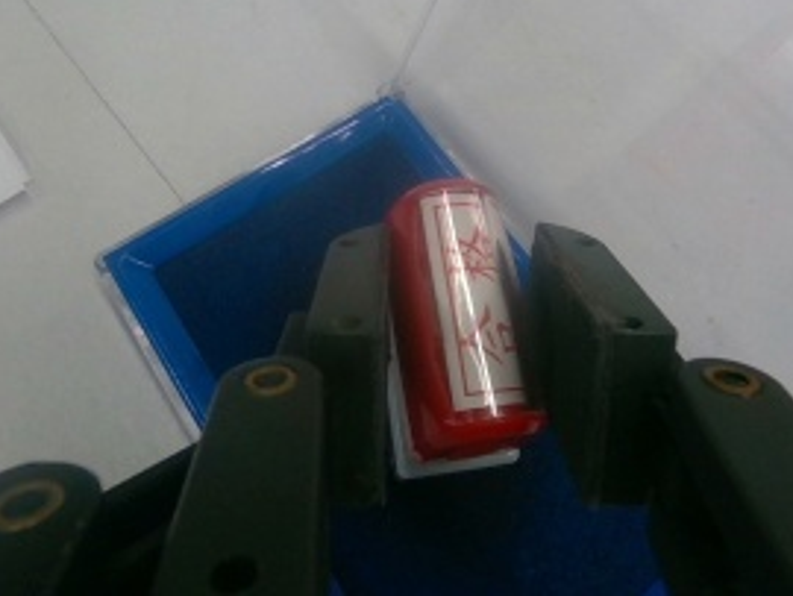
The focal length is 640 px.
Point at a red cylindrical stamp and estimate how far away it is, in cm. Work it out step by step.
Pixel: (453, 271)
Endpoints: (436, 184), (481, 454)
Span in the image = √((481 - 436)² + (454 - 184)²) = 274 px
Actual span ≈ 4.0 cm
Distance from the camera = focal length · actual span / span in the image = 640 · 4.0 / 274 = 9.3 cm
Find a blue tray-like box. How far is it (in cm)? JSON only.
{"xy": [489, 529], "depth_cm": 12.9}
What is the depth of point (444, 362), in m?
0.089
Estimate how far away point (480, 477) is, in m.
0.132
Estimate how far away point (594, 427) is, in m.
0.074
